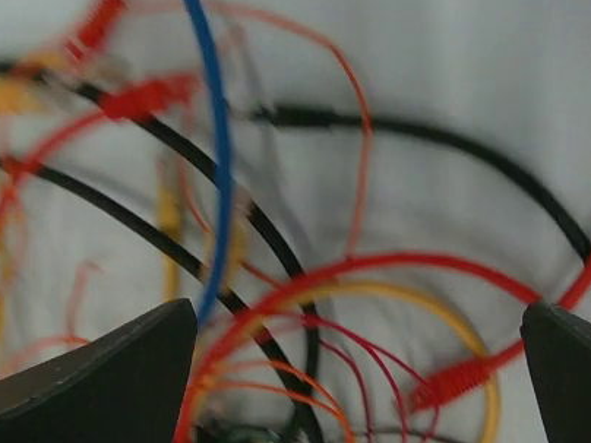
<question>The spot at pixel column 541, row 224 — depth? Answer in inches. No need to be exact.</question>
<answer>Around 8 inches.</answer>
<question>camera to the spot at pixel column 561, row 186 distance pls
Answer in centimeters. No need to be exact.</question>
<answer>Its depth is about 20 centimeters.</answer>
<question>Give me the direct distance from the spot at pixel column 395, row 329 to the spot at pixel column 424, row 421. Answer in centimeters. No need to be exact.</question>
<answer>I'd say 4 centimeters.</answer>
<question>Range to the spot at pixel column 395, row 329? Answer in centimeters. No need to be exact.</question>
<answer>Around 23 centimeters.</answer>
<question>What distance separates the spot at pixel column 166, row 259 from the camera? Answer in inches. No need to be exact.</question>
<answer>Close to 10 inches.</answer>
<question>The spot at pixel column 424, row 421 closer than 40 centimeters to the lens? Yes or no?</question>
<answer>yes</answer>
